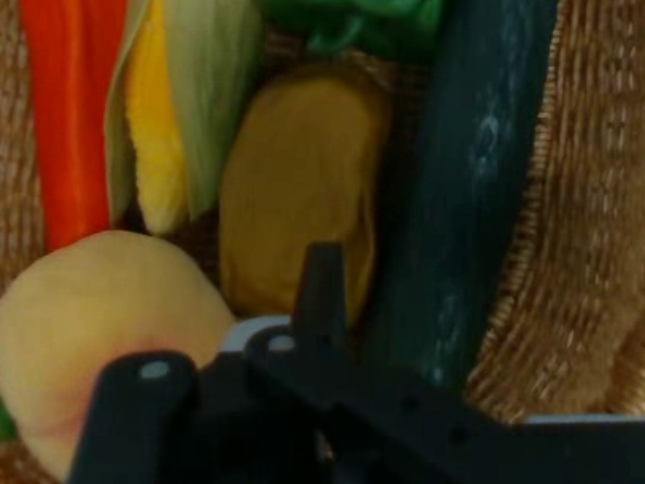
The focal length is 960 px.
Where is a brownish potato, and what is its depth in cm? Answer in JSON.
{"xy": [304, 181], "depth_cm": 31.0}
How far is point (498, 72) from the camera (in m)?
0.30
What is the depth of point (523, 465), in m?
0.10
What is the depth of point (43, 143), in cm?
34.2
